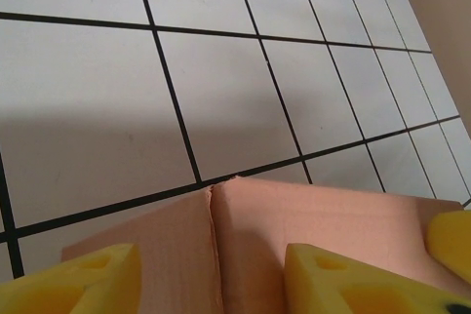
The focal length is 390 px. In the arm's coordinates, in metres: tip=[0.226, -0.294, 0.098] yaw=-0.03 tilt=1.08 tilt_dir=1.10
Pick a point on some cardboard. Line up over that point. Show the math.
Cardboard: at (374, 228)
Going straight down, the gripper lands at: (210, 263)
Error right in the picture ≈ 0.058 m
Error up in the picture ≈ 0.014 m
Picture right, in the arm's axes = (cos(yaw), sin(yaw)) = (cos(-0.03), sin(-0.03)) = (1.000, -0.030)
Picture up, in the arm's axes = (-sin(yaw), cos(yaw)) = (0.030, 1.000)
Move = error right * picture right + error up * picture up = 0.058 * (1.000, -0.030) + 0.014 * (0.030, 1.000) = (0.058, 0.012) m
Target = tip + move = (0.226, -0.294) + (0.058, 0.012) = (0.284, -0.282) m
Distance to move = sqrt(0.058^2 + 0.012^2) = 0.059 m
Lined up already (within 0.02 m)? 0.059 >= 0.02, so no
